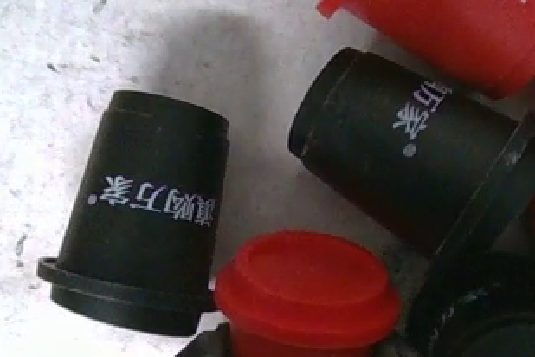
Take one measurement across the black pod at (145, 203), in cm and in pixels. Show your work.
True size ≈ 4.4 cm
Edges: (117, 325), (170, 97)
Size in the image = √((170 - 117)² + (325 - 97)²) = 234 px
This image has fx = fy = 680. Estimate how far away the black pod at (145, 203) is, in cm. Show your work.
Depth = focal length × true size / size in the image = 680 × 4.4 / 234 = 12.8 cm
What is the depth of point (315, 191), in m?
0.150
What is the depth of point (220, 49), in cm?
14.6
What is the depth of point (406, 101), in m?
0.120
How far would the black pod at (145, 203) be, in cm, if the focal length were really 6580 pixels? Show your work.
Depth = focal length × true size / size in the image = 6580 × 4.4 / 234 = 123.7 cm
